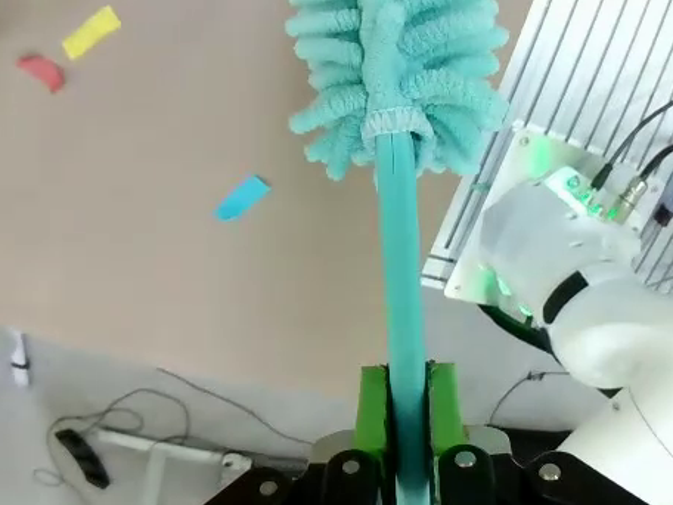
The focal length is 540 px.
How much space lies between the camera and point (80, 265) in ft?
1.565

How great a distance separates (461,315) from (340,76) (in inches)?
61.60

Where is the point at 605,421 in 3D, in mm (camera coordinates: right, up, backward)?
(204, -131, -361)

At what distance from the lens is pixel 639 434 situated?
330 millimetres

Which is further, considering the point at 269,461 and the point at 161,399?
the point at 269,461

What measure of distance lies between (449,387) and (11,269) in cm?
49.6

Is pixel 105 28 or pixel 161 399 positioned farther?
pixel 161 399

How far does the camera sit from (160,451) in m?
1.830

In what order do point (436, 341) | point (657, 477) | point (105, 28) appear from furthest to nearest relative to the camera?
point (436, 341), point (105, 28), point (657, 477)

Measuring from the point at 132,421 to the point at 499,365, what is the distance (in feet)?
4.378

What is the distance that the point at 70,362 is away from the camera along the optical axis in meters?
1.678

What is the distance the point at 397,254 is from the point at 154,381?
1.770 meters

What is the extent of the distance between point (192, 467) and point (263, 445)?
11.75 inches

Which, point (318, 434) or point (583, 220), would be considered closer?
point (583, 220)

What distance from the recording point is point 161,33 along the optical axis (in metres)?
0.377

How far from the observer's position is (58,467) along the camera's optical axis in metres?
1.966

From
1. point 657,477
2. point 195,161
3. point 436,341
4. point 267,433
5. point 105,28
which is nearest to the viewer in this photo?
point 657,477

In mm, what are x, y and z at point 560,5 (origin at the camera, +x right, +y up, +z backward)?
(241, 271, -508)

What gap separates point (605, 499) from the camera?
85 millimetres

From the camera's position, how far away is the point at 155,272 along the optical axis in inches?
19.10

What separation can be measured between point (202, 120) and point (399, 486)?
13.94 inches

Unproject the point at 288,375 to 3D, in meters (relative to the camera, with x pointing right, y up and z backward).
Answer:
(-0.052, -0.132, -0.564)

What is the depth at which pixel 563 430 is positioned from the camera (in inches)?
77.87
